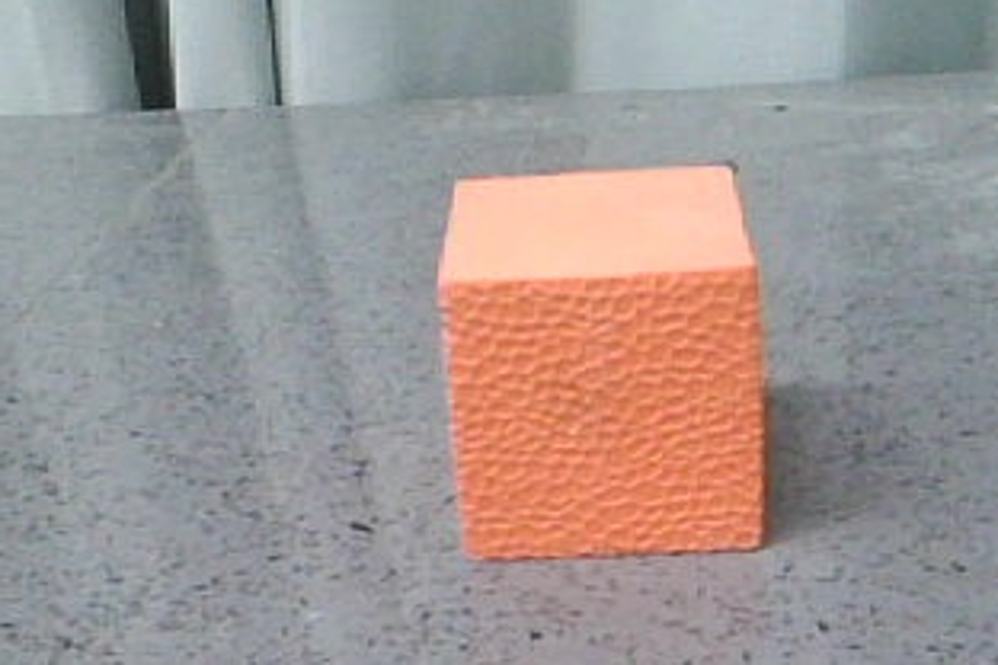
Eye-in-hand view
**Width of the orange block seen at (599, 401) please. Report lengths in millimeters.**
58 mm

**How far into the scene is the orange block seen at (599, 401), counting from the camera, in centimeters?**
29.6 cm

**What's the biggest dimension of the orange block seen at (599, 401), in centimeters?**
8.3 cm

